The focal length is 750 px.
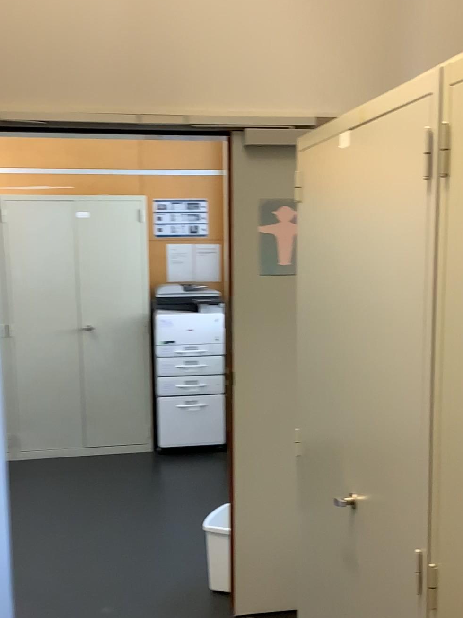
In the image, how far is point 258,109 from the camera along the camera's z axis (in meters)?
2.97

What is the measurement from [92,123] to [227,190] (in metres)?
0.58

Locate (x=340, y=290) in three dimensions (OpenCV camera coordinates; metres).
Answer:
(0.27, -0.05, 1.90)

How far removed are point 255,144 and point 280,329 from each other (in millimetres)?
730

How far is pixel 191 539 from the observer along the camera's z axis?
13.0 ft

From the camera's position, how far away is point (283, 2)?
9.66ft

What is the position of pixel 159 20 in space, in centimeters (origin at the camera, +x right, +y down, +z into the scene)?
(-27, -107, 287)

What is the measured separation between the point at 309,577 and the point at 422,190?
52.0 inches

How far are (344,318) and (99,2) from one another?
65.5 inches

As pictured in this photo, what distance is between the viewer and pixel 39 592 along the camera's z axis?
10.9 ft

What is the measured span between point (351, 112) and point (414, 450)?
808 millimetres

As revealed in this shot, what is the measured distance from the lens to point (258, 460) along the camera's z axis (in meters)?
3.11

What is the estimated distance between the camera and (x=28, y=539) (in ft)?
13.0

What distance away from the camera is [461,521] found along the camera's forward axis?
4.14 feet

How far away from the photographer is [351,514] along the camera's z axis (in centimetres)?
185

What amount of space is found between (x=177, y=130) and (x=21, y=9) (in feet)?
2.26

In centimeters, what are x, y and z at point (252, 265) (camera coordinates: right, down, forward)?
(8, -17, 303)

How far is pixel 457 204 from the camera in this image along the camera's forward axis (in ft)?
4.17
